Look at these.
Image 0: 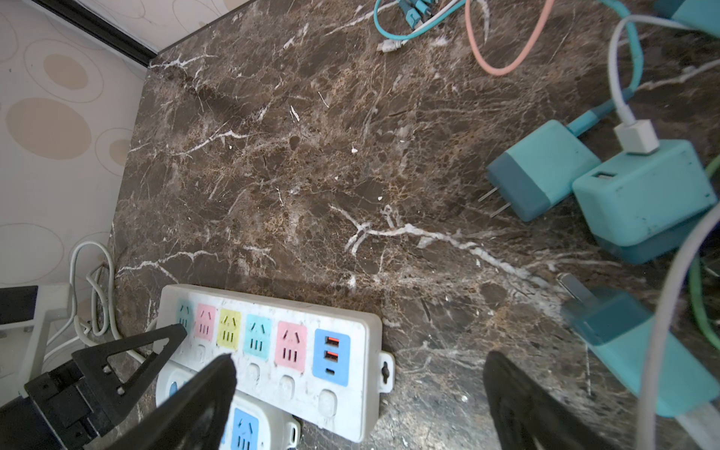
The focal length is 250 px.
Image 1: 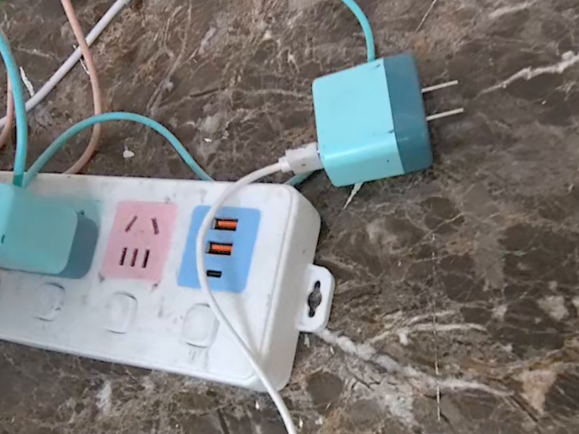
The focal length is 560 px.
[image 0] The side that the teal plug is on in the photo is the right.
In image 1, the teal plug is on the left.
